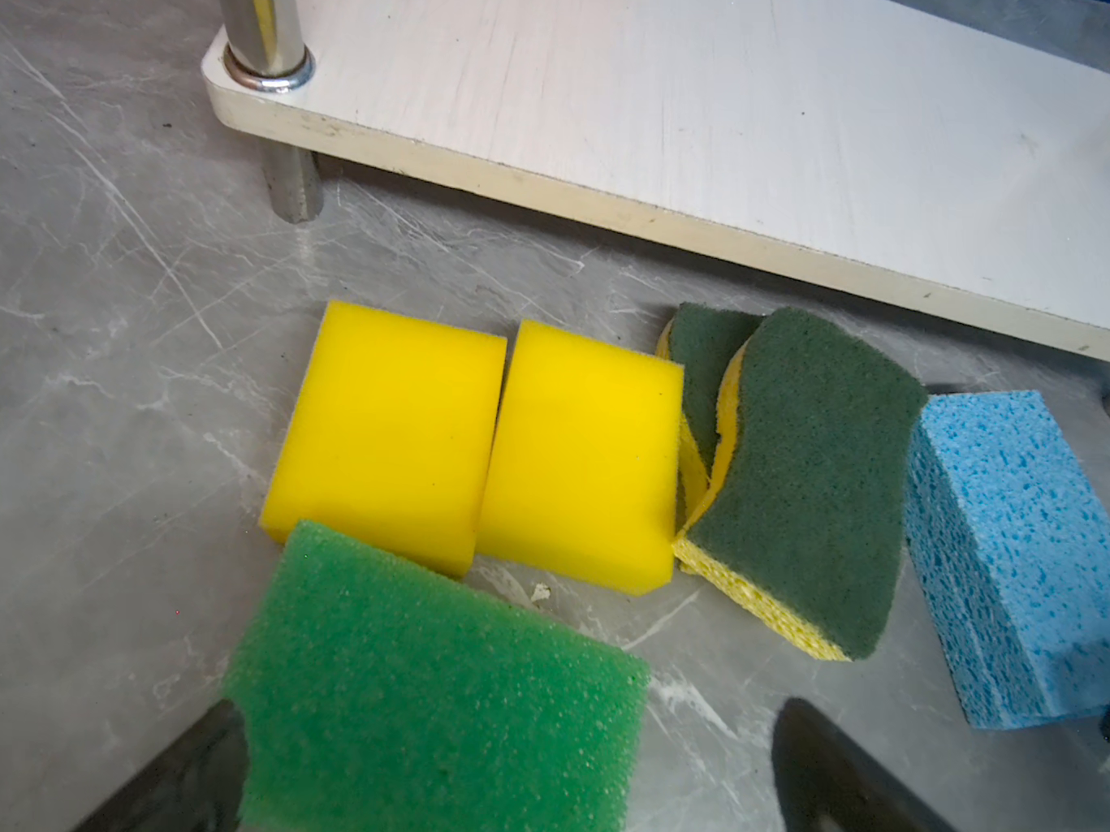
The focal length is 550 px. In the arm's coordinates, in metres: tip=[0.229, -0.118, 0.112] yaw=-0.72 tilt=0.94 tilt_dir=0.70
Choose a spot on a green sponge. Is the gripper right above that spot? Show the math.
Green sponge: at (435, 728)
Spot straight below the gripper: (460, 727)
Gap right in the image ≈ -0.006 m
Gap up in the image ≈ 0.000 m
Image right, in the arm's axes = (cos(yaw), sin(yaw)) = (cos(-0.72), sin(-0.72)) = (0.752, -0.659)
Image up, in the arm's axes = (-sin(yaw), cos(yaw)) = (0.659, 0.752)
Move = gap right · image right + gap up · image up = -0.006 · (0.752, -0.659) + 0.000 · (0.659, 0.752) = (-0.005, 0.004) m
Target = tip + move = (0.229, -0.118) + (-0.005, 0.004) = (0.224, -0.114) m
Length of the move = √((-0.005)² + 0.004²) = 0.006 m
Lined up (within 0.02 m)? 0.006 < 0.02, so yes
